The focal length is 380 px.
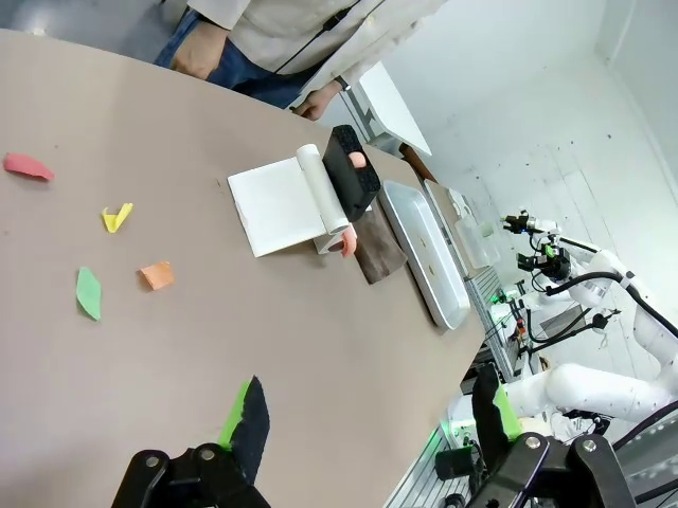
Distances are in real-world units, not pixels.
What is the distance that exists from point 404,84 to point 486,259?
174.4 cm

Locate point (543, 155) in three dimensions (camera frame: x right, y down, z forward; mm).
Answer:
(1975, -1014, 3275)

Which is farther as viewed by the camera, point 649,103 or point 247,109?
point 649,103

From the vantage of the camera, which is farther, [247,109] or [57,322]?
[247,109]

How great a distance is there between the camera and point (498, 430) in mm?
98

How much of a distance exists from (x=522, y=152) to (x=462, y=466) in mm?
3353

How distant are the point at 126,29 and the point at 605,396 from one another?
7.815 feet

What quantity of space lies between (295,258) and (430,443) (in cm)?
64.8

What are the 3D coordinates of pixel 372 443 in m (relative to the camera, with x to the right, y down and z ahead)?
(0.041, 0.229, 0.441)

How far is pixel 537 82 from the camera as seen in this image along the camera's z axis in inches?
125.88

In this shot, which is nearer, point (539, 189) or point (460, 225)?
point (460, 225)

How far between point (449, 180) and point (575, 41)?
1940 millimetres

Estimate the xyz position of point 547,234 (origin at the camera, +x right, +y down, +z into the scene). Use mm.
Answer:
(630, -78, 1055)

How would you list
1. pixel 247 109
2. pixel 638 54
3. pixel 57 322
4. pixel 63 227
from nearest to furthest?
pixel 57 322, pixel 63 227, pixel 247 109, pixel 638 54

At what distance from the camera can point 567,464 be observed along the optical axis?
7.9cm

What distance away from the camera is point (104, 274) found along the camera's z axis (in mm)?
259

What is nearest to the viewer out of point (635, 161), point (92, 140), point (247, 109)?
point (92, 140)

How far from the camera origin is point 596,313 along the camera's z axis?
209.3cm

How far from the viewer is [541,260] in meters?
0.99

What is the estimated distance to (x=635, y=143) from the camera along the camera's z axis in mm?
2757

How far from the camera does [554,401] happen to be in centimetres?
82.3

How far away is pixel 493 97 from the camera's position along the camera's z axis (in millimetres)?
3466

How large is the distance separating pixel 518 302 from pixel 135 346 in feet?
6.97
